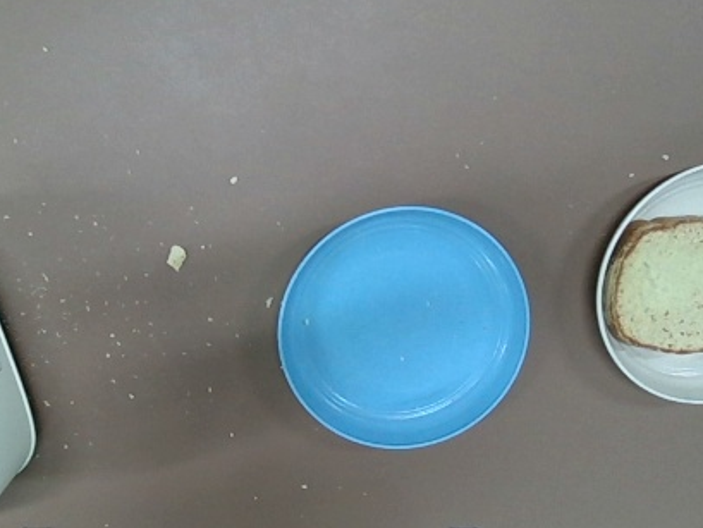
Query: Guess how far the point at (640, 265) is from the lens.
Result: 54.1cm
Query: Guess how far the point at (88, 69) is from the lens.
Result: 47.9cm
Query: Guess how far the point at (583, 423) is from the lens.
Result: 58.5cm
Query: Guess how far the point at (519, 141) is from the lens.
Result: 52.9cm
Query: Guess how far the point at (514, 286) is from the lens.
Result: 53.6cm
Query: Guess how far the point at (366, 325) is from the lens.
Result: 54.0cm
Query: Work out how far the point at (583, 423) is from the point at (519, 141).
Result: 24.9cm
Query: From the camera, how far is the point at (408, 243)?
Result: 52.8cm
